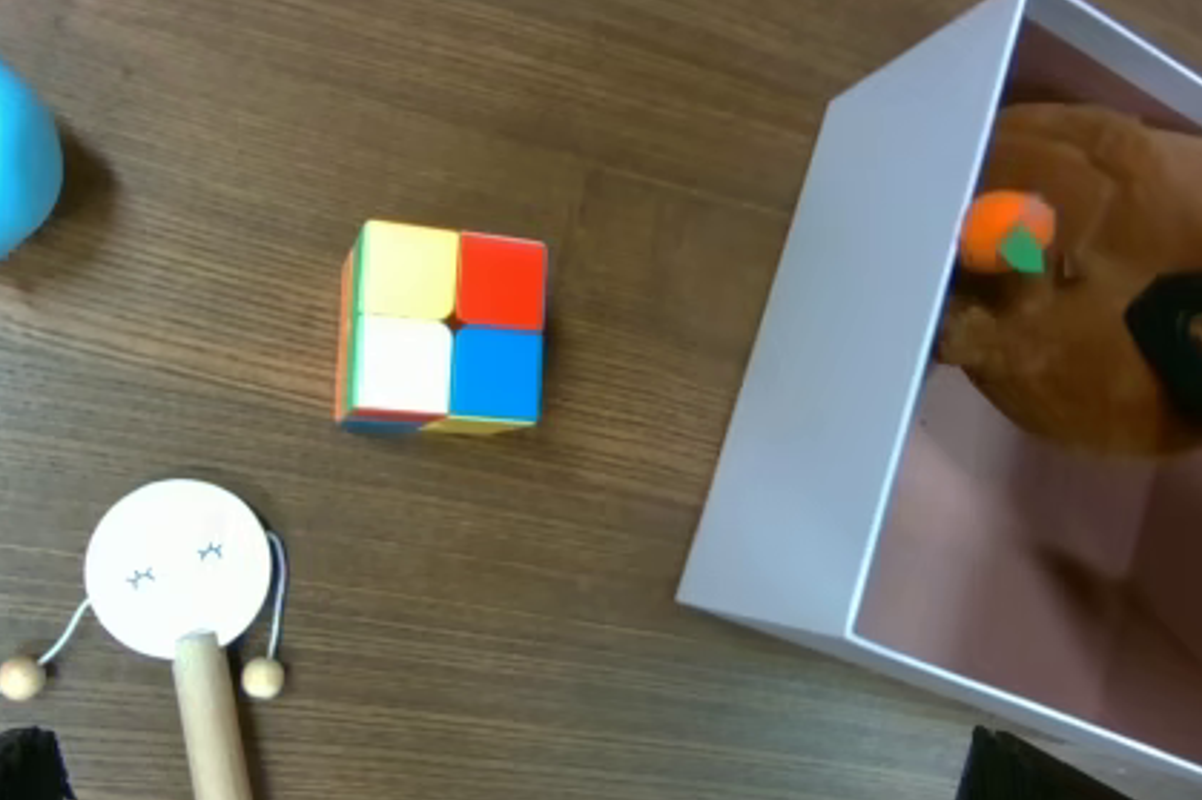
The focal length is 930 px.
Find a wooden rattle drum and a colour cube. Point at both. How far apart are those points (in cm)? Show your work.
Wooden rattle drum: at (179, 549), depth ≈ 26.1 cm
Colour cube: at (440, 288), depth ≈ 24.5 cm
Difference in the image plane ≈ 10.3 cm
Depth difference = 26.1 - 24.5 = 1.6 cm
Total distance = √(difference in the image plane² + depth difference²) = √(10.3² + 1.6²) = 10.4 cm
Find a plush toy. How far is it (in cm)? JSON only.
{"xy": [1174, 202], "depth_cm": 23.3}
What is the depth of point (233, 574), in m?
0.265
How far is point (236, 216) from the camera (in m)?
0.280
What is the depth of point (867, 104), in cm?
31.4
